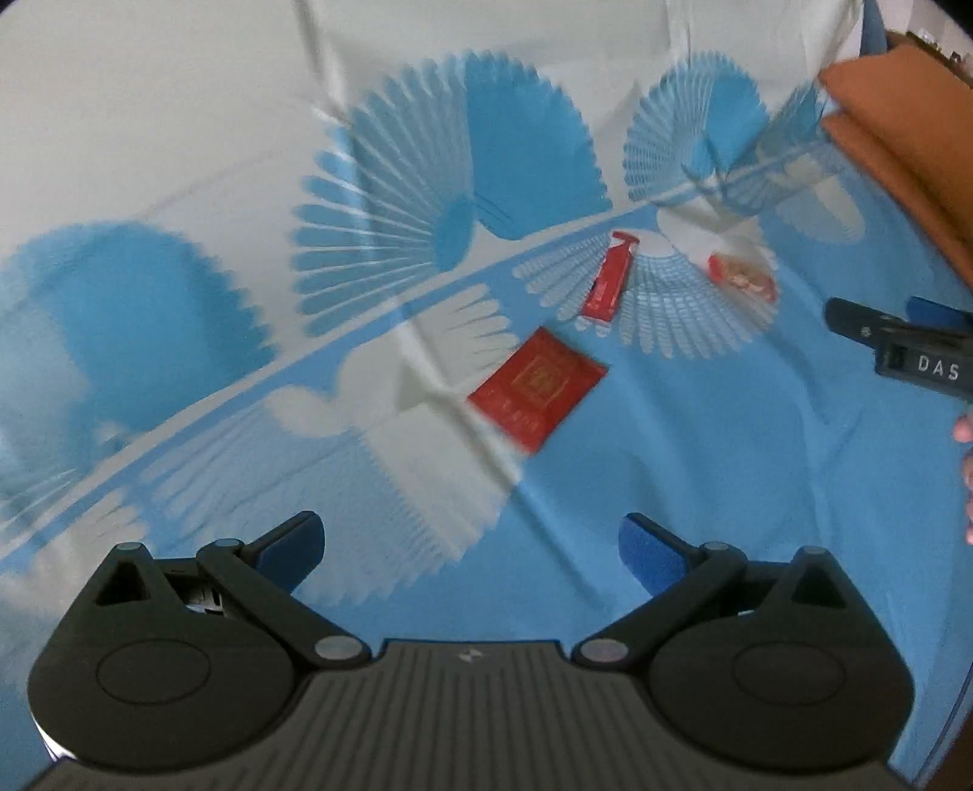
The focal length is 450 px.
breadth of the flat red packet at column 538, row 381: 55 millimeters
depth at the thin red stick packet at column 611, row 276: 335 millimeters
the flat red packet at column 538, row 381 depth estimate: 295 millimeters
